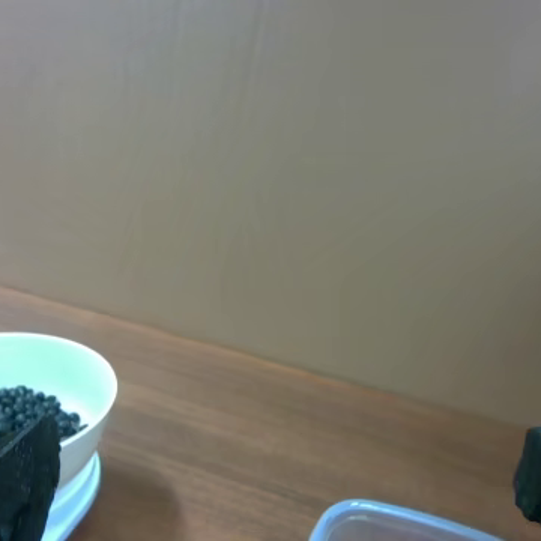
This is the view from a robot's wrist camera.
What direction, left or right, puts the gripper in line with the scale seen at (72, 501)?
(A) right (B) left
B

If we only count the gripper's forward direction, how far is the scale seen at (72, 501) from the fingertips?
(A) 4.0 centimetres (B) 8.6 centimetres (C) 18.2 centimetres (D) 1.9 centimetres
C

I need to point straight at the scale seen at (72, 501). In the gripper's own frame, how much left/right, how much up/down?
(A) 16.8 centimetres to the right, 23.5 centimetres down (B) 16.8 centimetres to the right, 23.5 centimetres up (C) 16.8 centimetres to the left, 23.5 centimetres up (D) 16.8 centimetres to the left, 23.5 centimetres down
D

